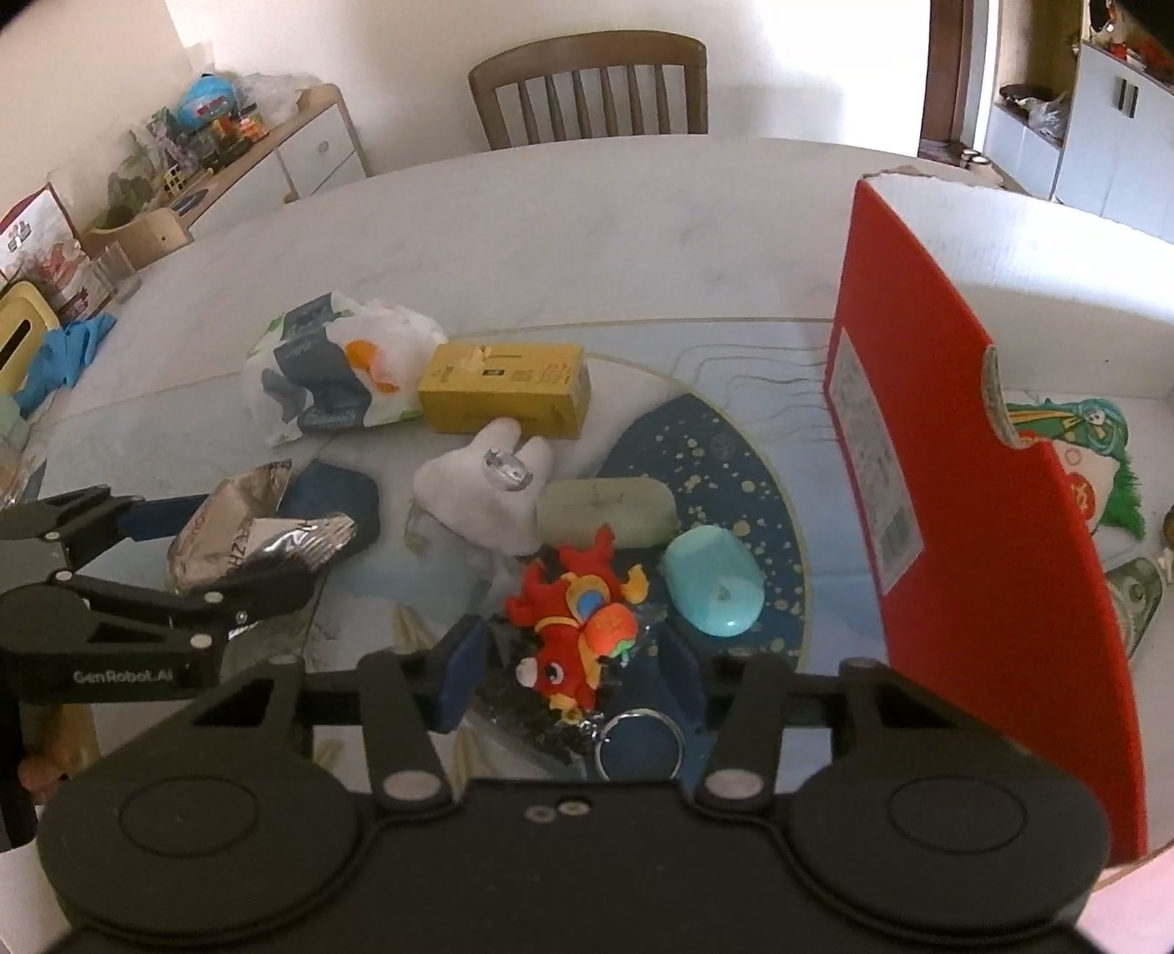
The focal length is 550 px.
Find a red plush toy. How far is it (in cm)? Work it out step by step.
Pixel: (580, 621)
Opposite edges: (530, 687), (613, 549)
Apparent size = √((613 − 530)² + (687 − 549)²) = 161 px
Physical size ≈ 4.9 cm
Depth = focal length × physical size / apparent size = 550 × 4.9 / 161 = 16.7 cm
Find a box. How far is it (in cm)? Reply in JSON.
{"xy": [540, 385], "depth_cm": 22.0}
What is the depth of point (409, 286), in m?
0.341
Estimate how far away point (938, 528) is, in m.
0.131
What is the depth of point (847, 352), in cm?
19.3
